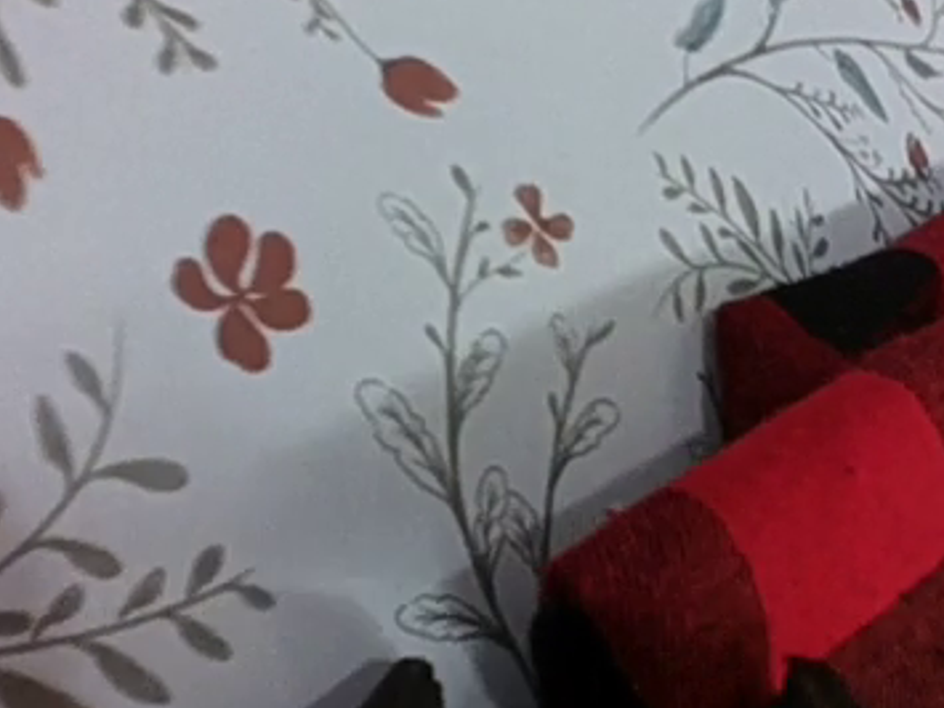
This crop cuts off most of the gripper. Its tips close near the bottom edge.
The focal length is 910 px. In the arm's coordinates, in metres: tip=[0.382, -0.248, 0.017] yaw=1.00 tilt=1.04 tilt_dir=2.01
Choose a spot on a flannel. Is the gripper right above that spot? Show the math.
Flannel: at (940, 626)
Going straight down, the gripper lands at: (611, 699)
Offset right in the picture ≈ 0.044 m
Offset up in the picture ≈ 0.005 m
Picture right, in the arm's axes = (cos(yaw), sin(yaw)) = (cos(1.00), sin(1.00)) = (0.540, 0.841)
Picture up, in the arm's axes = (-sin(yaw), cos(yaw)) = (-0.841, 0.540)
Move = offset right × picture right + offset up × picture up = 0.044 × (0.540, 0.841) + 0.005 × (-0.841, 0.540) = (0.020, 0.040) m
Target = tip + move = (0.382, -0.248) + (0.020, 0.040) = (0.402, -0.208) m
Length of the move = √(0.020² + 0.040²) = 0.045 m
Lined up (within 0.02 m)? 0.045 ≥ 0.02, so no
